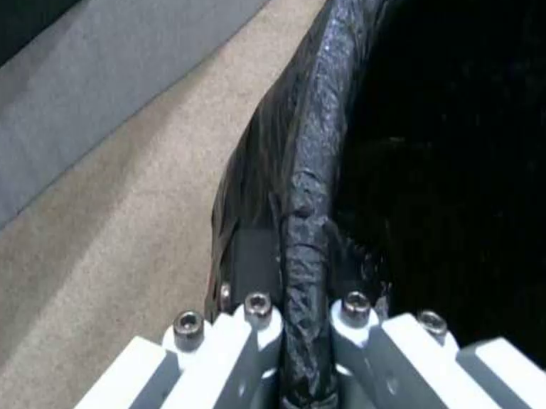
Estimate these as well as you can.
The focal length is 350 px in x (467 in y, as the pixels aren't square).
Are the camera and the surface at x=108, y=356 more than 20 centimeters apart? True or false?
true
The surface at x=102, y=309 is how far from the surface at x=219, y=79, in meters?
I'd say 0.371 meters.
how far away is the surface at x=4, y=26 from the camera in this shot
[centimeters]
About 30.8 centimeters from the camera.
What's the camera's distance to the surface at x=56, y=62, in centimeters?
About 41.0 centimeters.
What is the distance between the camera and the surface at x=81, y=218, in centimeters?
47.9 centimeters, roughly.
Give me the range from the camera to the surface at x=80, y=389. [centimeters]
That's 38.0 centimeters.
